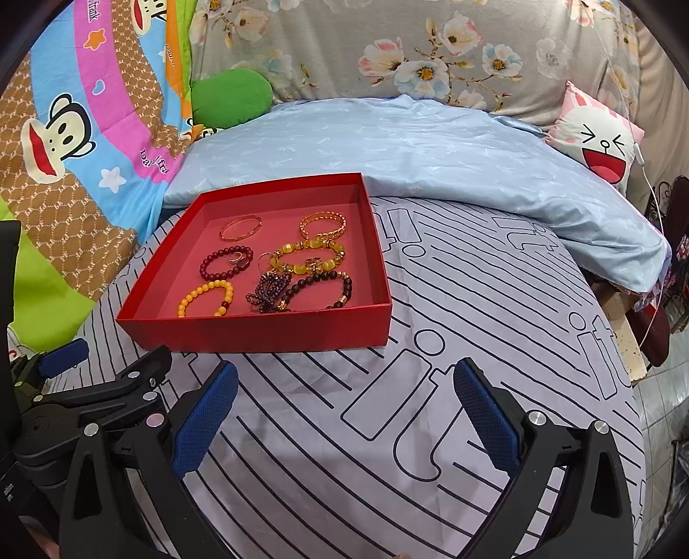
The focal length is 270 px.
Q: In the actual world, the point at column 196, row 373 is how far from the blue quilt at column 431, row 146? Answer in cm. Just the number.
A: 54.9
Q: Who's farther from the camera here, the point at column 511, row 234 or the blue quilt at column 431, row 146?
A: blue quilt at column 431, row 146
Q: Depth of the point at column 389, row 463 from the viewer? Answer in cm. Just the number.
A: 14.4
